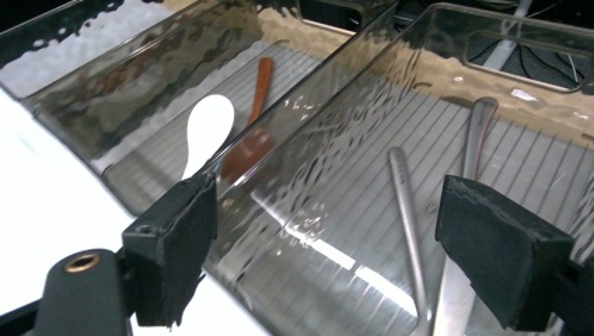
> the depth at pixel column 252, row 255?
208 millimetres.
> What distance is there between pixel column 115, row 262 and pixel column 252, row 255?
153 millimetres.
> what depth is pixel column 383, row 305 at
179 millimetres.
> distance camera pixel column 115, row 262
61 millimetres.
